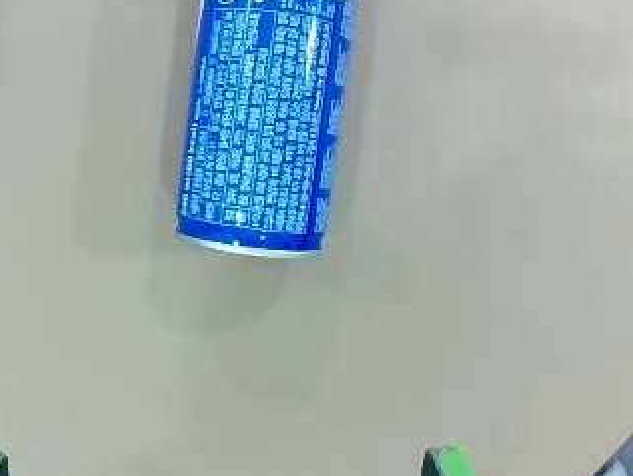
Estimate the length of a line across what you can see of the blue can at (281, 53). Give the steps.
True span ~ 4.9 cm
Endpoints: (199, 42), (348, 62)
Span in the image = sqrt((348 - 199)**2 + (62 - 42)**2) = 150 px
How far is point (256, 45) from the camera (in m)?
0.217
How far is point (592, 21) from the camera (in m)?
0.279
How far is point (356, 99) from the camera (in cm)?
27.6
